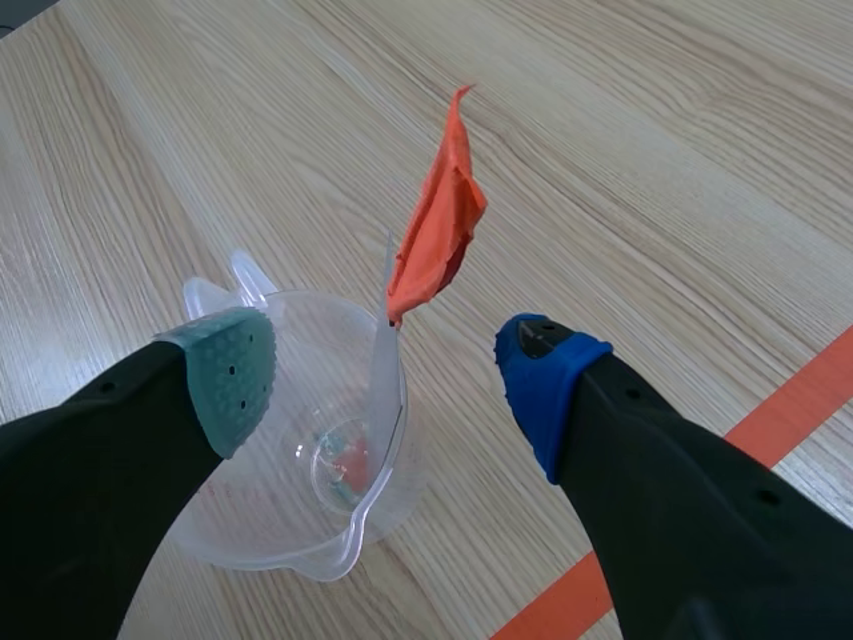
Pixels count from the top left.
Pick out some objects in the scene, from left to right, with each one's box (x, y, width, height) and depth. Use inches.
clear plastic bowl: [172, 253, 248, 328], 10.0 in
orange crumpled piece: [387, 87, 101, 237], 3.5 in

